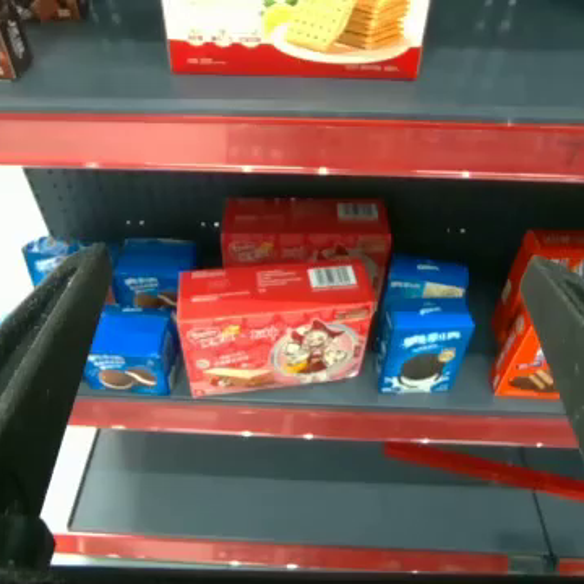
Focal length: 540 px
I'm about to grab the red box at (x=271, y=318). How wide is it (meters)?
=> It's about 0.156 meters across.
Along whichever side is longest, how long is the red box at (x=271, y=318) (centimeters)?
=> around 22.4 centimeters
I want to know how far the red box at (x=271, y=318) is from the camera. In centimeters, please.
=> Looks like 61.2 centimeters.
